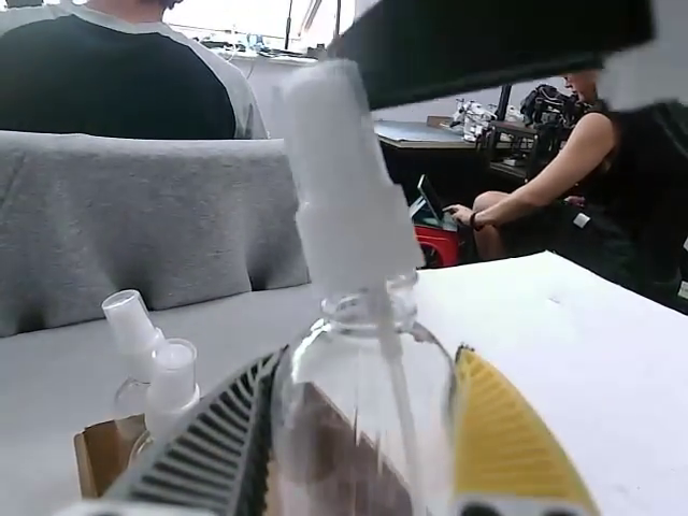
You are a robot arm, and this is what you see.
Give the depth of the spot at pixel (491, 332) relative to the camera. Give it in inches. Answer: 20.0 in
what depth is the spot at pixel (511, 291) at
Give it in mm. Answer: 593 mm
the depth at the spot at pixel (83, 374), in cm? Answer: 42.2 cm
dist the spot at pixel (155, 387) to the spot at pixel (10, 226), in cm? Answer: 27.8 cm
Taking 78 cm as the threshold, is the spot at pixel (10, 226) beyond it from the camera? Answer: no
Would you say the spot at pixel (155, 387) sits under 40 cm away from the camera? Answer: yes
